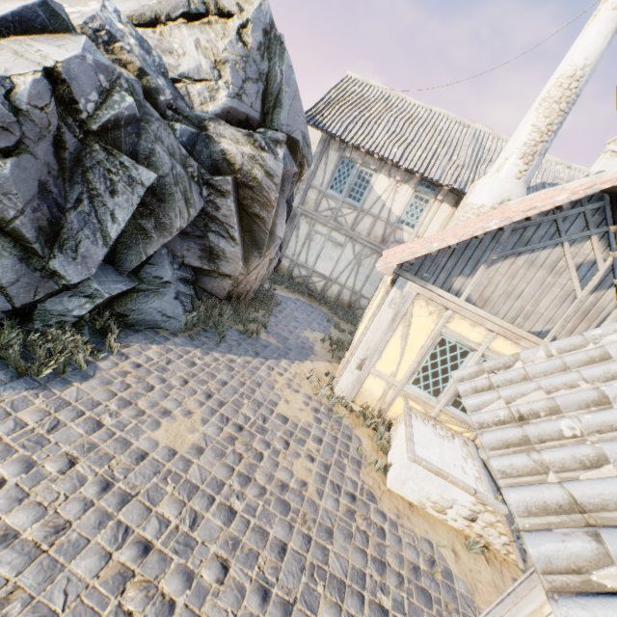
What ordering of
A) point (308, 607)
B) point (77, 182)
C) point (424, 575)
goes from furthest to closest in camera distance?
point (77, 182)
point (424, 575)
point (308, 607)

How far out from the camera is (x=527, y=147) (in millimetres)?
9219

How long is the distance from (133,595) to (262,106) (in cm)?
925

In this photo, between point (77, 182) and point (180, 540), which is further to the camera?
point (77, 182)

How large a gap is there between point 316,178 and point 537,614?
12.3 metres

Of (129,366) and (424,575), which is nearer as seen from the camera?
(424,575)

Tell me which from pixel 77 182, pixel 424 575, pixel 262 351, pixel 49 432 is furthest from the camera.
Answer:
pixel 262 351

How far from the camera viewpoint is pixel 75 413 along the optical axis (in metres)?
3.92

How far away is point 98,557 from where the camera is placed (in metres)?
2.80

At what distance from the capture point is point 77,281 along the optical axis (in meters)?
4.96

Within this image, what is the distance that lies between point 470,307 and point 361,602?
465cm

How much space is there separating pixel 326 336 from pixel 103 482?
6.46 metres

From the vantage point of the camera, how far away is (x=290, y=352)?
7836 mm

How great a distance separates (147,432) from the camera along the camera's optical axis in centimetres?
412

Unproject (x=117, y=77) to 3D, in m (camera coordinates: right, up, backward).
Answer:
(-3.35, 4.05, -5.41)

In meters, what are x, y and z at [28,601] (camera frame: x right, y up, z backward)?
(-2.18, -2.27, -2.40)

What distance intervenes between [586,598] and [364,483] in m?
4.69

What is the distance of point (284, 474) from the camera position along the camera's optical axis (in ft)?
14.6

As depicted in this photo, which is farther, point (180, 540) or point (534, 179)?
point (534, 179)

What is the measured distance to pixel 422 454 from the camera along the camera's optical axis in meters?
5.06

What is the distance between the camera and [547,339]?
5484 mm

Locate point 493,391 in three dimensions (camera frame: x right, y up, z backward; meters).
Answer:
(1.03, -0.47, -1.73)

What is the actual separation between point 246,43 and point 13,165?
586cm
